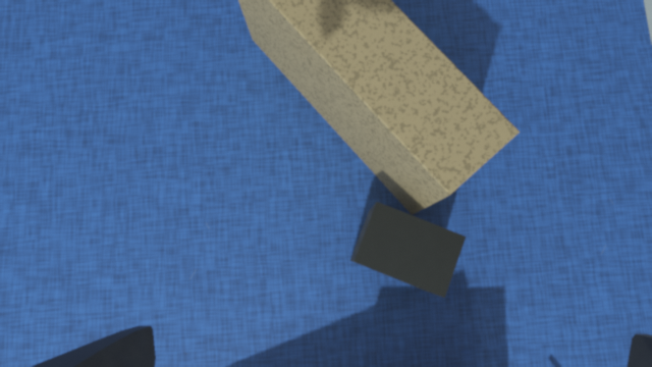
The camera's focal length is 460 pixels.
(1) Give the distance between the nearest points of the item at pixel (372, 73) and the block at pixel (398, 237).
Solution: 8 mm
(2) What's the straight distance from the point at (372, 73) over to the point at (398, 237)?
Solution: 99 mm
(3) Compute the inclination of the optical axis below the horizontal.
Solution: 81°
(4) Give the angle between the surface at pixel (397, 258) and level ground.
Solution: 0°
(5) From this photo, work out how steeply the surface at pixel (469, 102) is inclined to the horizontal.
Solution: 0°
